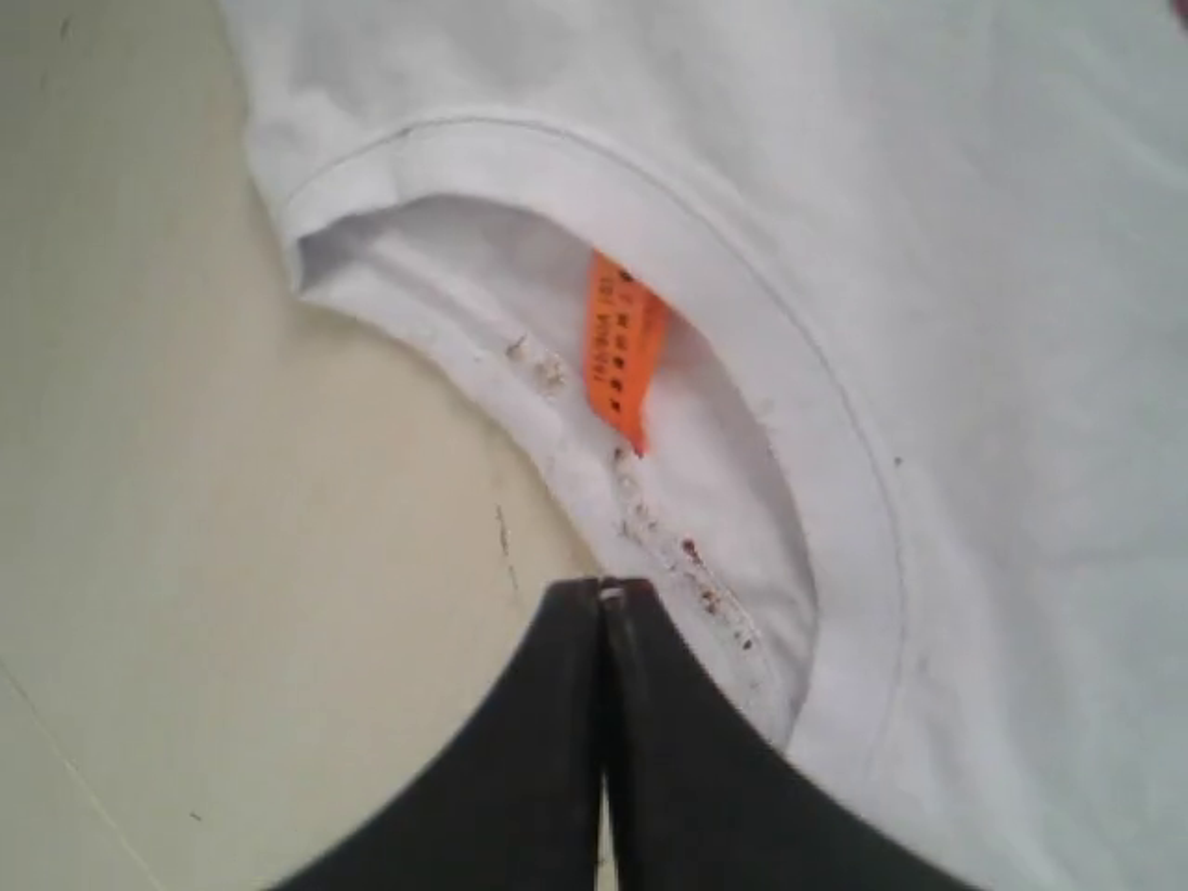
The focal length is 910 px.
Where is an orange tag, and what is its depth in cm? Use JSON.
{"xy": [626, 342], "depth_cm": 19.9}
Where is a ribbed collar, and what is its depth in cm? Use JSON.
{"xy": [780, 372], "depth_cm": 18.7}
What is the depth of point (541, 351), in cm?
22.3
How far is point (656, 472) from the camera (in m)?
0.21
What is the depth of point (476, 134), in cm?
22.2
